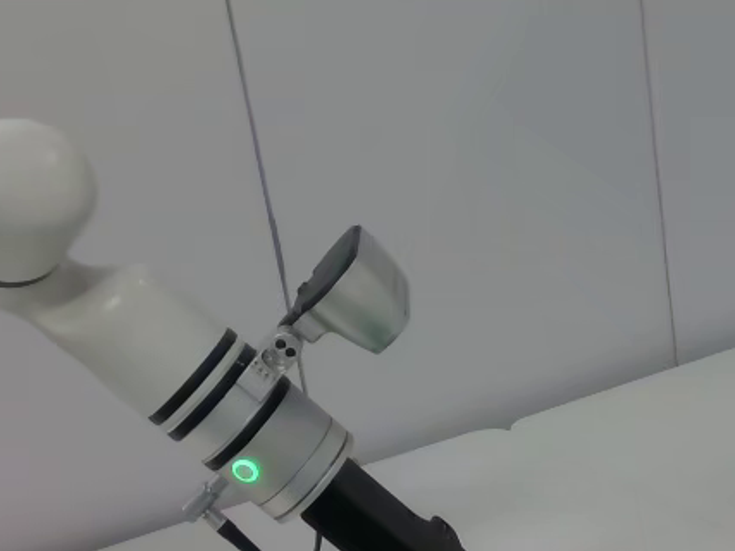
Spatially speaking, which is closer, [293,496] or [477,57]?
[293,496]

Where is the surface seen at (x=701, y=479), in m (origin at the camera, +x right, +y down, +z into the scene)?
(0.247, 0.151, 0.757)

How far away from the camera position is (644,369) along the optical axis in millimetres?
1000

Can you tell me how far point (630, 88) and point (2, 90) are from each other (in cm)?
51.4

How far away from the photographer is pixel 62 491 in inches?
32.31

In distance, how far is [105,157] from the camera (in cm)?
78.1

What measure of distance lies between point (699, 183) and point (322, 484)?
1.960 feet

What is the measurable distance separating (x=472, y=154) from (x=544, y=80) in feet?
0.293

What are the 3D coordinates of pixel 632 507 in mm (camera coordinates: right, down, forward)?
(190, 166, 733)

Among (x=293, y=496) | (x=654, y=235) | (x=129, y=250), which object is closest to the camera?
(x=293, y=496)

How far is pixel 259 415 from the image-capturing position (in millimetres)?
502

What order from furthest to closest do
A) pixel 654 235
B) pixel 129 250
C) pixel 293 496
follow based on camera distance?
pixel 654 235, pixel 129 250, pixel 293 496

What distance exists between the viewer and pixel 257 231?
831 mm

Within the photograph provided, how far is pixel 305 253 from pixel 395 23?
196mm

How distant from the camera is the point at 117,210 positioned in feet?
2.597

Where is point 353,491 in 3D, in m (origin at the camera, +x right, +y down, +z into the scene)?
(-0.007, 0.108, 0.518)

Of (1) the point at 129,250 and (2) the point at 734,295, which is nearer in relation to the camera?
(1) the point at 129,250

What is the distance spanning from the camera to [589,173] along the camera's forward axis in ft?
3.030

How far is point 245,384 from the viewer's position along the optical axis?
1.652ft

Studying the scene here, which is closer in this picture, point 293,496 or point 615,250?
point 293,496

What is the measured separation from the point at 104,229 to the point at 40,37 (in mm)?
141

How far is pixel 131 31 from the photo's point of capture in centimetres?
77.0

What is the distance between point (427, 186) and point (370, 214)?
0.179ft
